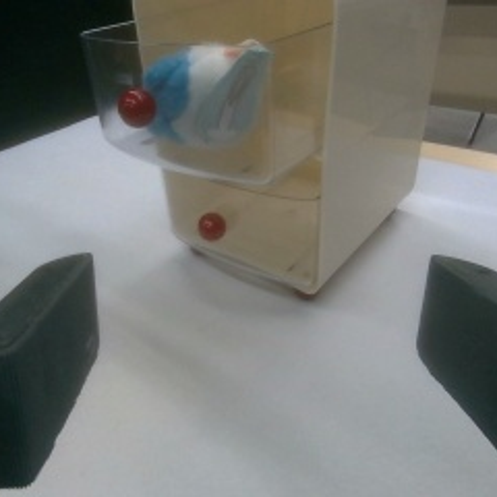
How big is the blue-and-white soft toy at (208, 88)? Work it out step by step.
Real size ≈ 4.1 cm
Edges: (205, 45), (213, 146)
Apparent size = √((213 − 205)² + (146 − 45)²) = 101 px
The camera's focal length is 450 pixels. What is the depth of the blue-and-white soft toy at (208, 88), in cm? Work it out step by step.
Depth = focal length × real size / apparent size = 450 × 4.1 / 101 = 18.3 cm
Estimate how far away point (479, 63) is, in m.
1.412
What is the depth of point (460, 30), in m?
1.403
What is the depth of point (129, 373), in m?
0.255
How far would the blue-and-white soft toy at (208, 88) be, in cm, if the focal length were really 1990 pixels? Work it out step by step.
Depth = focal length × real size / apparent size = 1990 × 4.1 / 101 = 80.8 cm
